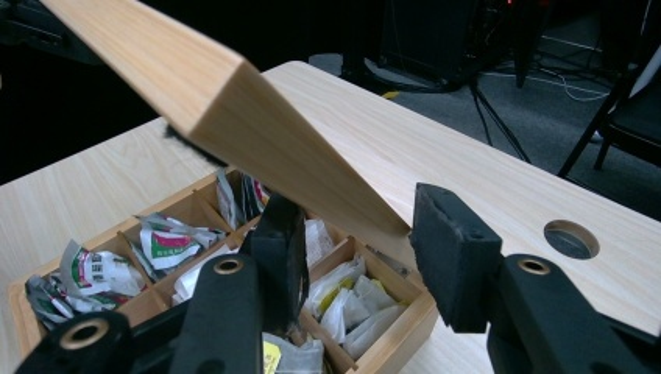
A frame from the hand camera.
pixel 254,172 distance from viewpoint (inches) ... 2.2
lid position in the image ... 234,117
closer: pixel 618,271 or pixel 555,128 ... pixel 618,271
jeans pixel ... not found
